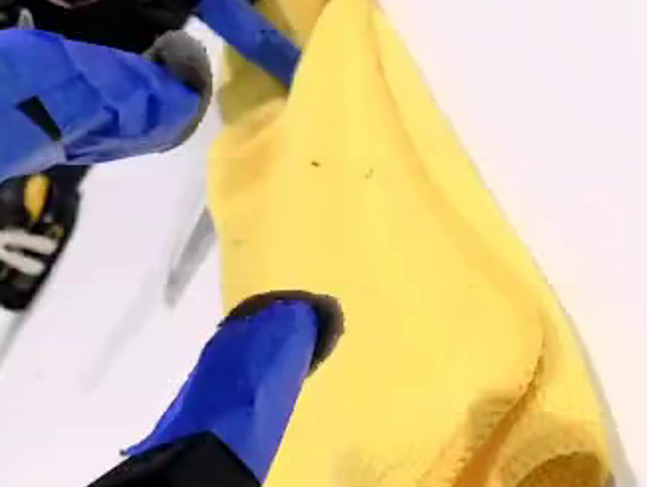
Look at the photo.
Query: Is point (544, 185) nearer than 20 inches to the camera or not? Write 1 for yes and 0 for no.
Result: 1
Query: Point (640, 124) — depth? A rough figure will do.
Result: About 8 inches
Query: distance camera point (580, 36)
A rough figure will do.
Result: About 10 inches
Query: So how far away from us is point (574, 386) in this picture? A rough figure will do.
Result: About 7 inches
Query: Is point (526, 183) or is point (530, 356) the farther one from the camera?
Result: Point (526, 183)
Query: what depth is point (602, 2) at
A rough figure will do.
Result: About 10 inches
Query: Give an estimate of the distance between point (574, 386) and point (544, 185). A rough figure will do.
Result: About 3 inches
